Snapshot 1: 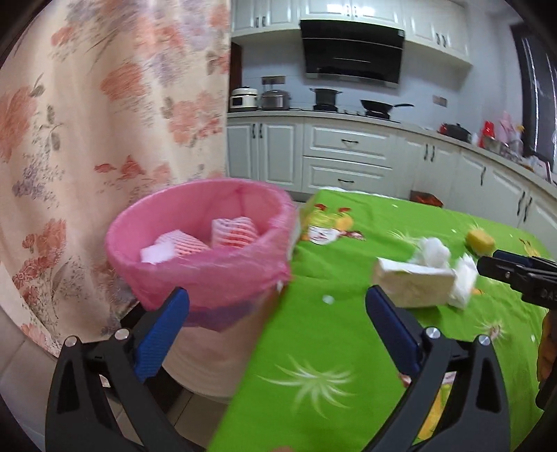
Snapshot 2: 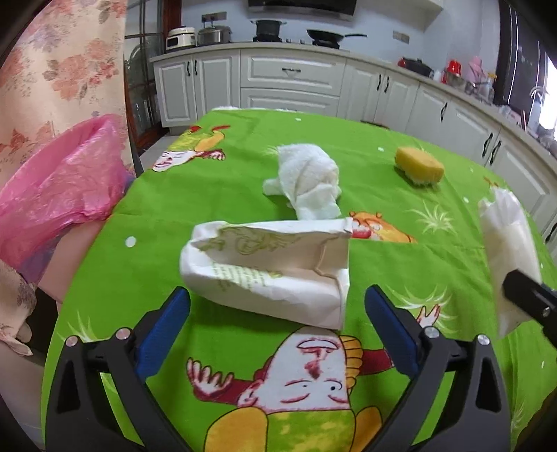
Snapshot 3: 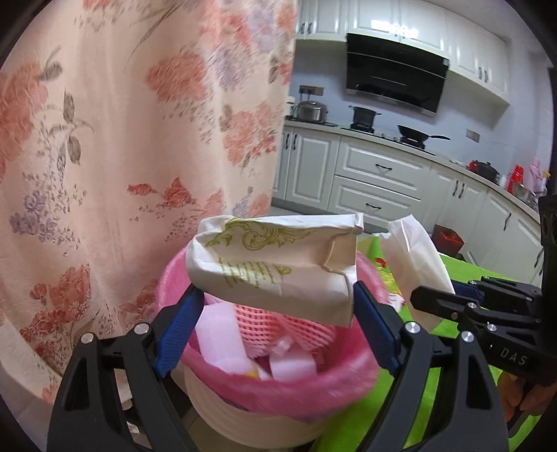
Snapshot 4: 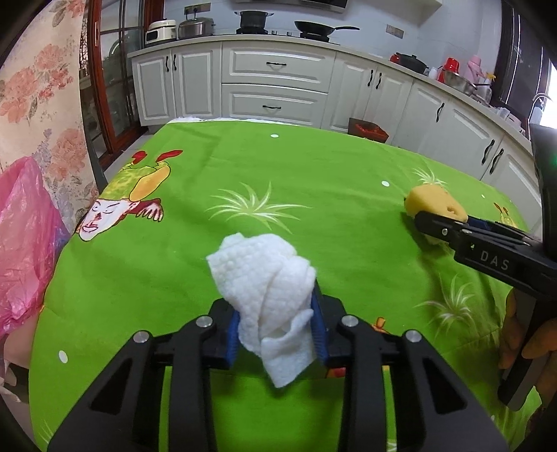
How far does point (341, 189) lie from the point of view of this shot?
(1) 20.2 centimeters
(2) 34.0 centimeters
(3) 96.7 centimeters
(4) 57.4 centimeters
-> (1)
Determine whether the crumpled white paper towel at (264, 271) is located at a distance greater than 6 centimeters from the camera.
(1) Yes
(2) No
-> (1)
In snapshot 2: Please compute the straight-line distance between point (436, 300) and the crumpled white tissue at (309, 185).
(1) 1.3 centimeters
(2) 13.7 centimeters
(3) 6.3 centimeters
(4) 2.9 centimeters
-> (2)
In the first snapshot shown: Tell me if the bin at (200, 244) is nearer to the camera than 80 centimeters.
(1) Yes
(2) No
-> (1)
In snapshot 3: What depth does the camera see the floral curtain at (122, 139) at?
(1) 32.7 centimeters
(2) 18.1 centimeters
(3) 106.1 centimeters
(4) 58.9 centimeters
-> (2)
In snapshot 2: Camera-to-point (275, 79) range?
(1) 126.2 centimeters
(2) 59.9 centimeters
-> (1)
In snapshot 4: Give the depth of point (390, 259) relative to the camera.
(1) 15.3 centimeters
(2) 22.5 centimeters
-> (1)
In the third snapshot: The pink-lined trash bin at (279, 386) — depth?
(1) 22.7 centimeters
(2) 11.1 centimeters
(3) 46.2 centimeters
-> (2)
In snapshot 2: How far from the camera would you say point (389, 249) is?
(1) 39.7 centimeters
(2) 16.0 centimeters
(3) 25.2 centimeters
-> (2)
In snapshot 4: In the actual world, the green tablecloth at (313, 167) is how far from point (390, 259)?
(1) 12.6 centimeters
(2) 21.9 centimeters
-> (1)
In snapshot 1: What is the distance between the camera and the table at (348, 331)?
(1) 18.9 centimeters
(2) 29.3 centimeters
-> (1)
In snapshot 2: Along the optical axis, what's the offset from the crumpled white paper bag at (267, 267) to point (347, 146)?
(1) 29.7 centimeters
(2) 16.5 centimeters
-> (2)
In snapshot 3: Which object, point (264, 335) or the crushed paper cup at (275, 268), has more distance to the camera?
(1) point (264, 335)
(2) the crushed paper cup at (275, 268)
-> (1)
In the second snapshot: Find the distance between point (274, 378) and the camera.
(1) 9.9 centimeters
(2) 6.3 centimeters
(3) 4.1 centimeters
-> (1)
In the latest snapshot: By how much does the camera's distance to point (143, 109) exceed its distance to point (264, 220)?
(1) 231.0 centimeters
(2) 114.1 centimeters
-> (2)
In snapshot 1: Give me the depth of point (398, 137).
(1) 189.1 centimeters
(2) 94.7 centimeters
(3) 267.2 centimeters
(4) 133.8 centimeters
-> (4)
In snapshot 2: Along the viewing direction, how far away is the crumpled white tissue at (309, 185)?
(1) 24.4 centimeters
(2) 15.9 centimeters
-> (2)
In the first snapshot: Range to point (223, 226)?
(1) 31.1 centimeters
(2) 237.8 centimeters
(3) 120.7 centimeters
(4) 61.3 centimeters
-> (1)
